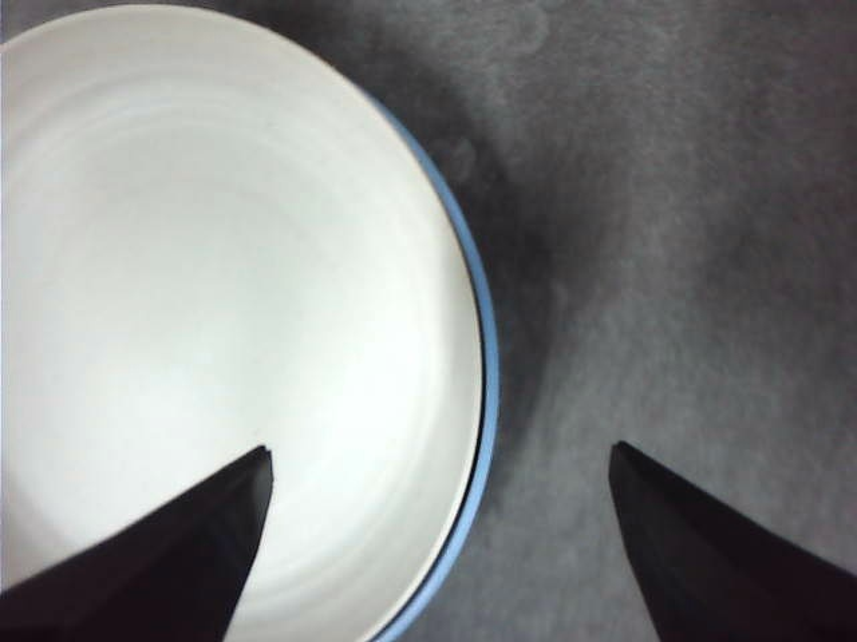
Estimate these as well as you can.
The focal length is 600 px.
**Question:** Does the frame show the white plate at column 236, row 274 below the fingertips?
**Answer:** No.

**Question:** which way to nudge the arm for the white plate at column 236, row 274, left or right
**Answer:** Left.

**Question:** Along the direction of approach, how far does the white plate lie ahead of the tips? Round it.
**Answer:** 9 centimeters.

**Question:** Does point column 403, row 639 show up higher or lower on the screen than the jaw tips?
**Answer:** Lower.

